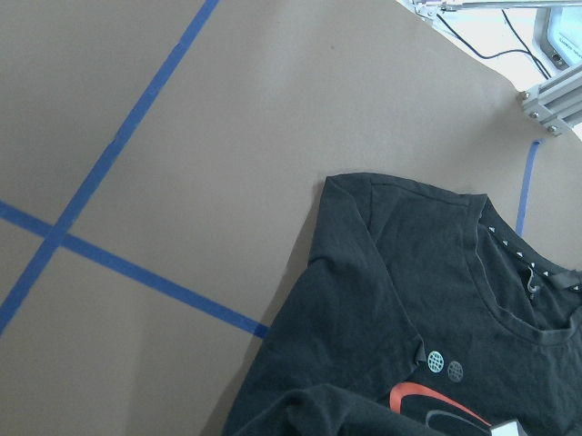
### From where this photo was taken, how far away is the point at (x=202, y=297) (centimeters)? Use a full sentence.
The depth of the point at (x=202, y=297) is 31.7 cm.

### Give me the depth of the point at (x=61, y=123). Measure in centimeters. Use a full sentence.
From the lens, the point at (x=61, y=123) is about 30.9 cm away.

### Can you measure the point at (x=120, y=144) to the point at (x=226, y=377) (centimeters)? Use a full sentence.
The segment joining the point at (x=120, y=144) and the point at (x=226, y=377) has a length of 19.2 cm.

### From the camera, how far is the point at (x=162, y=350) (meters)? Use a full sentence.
The estimated depth of the point at (x=162, y=350) from the camera is 0.297 m.

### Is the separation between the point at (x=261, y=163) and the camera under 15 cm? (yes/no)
No

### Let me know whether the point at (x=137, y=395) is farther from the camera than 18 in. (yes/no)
No

